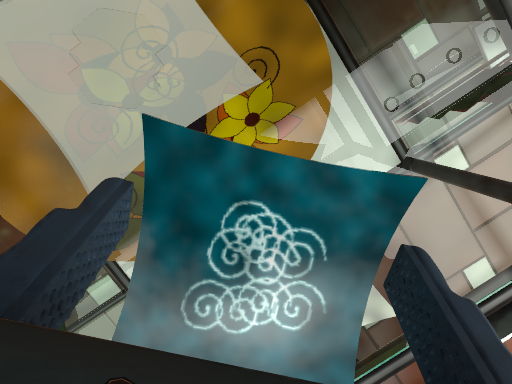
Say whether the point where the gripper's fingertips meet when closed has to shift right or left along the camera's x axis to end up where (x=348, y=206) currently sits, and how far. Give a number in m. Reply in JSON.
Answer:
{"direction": "right", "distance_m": 0.031}

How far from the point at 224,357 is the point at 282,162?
8.1 centimetres

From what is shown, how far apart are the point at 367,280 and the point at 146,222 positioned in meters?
0.087

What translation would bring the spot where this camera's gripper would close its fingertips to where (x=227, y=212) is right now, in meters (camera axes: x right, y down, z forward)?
(-0.014, -0.009, 0.000)

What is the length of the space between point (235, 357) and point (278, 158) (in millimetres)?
81

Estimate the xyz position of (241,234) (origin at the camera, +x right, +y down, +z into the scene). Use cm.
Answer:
(-0.6, 1.6, 15.3)

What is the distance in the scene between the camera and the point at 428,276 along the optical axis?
132 mm

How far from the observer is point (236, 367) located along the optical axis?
6.3cm

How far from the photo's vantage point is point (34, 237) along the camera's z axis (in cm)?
10.1

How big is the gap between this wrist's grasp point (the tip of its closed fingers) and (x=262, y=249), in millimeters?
6

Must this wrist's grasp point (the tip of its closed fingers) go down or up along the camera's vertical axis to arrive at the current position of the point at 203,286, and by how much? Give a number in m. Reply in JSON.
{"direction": "down", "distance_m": 0.020}

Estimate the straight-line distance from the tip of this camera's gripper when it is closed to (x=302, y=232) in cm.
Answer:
1.5

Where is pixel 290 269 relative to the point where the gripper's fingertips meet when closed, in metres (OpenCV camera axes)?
(0.010, 0.014, 0.005)

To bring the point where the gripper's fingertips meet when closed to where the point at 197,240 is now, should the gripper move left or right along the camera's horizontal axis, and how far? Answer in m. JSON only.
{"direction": "left", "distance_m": 0.025}

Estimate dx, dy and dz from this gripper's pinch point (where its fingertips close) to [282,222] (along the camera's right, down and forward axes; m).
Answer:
(0.007, -0.005, 0.001)

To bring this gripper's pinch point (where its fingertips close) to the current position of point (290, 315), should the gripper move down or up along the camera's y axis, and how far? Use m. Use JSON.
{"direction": "down", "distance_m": 0.033}

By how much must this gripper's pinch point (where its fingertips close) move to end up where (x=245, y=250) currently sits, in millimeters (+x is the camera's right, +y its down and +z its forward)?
(-7, 6, 3)

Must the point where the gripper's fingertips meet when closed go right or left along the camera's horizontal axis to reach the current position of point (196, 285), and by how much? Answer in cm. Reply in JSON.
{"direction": "left", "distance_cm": 2.6}

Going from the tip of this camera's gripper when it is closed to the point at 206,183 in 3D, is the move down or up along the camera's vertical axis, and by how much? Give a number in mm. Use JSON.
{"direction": "up", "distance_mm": 20}

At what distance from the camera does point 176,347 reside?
0.516 ft
